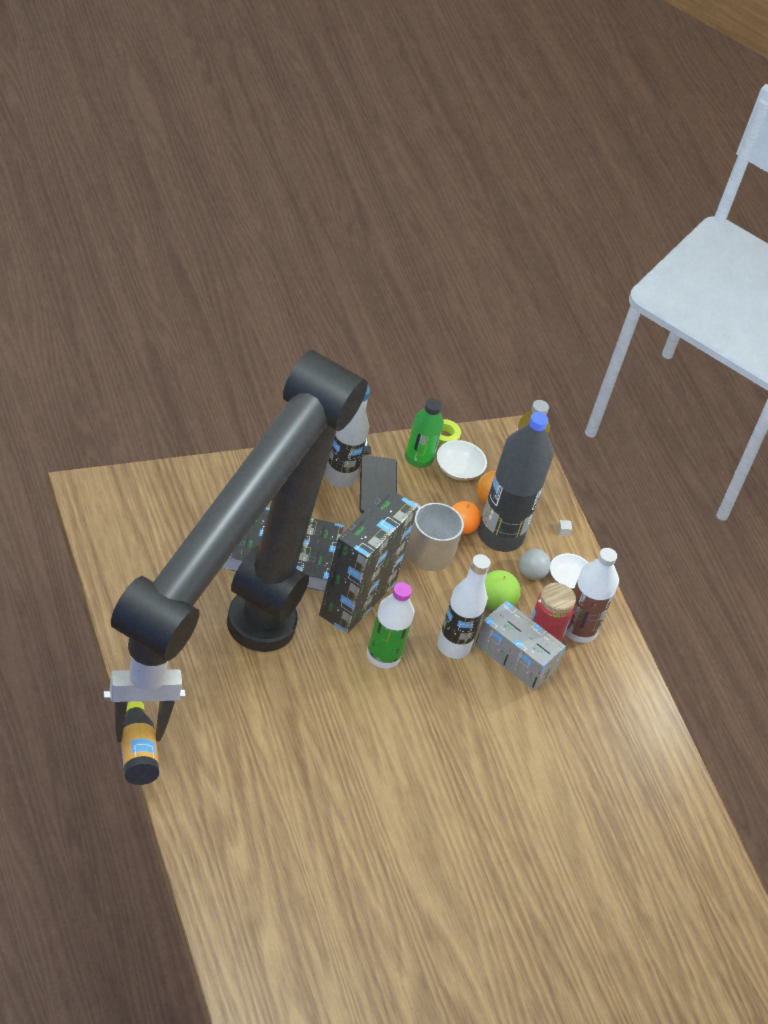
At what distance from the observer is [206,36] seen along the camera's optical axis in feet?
20.04

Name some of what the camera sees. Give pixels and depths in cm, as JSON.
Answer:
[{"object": "jar", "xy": [554, 609], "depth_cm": 377.9}, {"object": "bottle", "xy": [465, 611], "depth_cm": 373.3}]

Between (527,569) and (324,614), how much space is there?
1.271 feet

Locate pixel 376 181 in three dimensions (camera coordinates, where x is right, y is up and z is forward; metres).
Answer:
(-0.020, 0.877, 5.830)

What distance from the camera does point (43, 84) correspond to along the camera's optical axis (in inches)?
230.20

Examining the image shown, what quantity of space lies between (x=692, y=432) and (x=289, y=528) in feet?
6.78

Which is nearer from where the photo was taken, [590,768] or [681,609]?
[590,768]

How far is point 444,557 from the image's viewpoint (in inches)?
154.71

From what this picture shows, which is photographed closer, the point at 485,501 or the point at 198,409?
the point at 485,501

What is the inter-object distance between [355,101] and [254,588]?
2.68 meters

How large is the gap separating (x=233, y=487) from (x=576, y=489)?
200.6 cm

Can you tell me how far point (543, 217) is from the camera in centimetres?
585.5

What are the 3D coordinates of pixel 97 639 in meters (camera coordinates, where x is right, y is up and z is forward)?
(-0.485, -0.216, 3.722)

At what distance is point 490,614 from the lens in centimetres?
381.6

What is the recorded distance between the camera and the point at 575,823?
364.7 cm

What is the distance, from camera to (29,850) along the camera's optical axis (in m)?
4.32

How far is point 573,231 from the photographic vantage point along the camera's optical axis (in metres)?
5.84

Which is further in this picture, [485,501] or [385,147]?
[385,147]
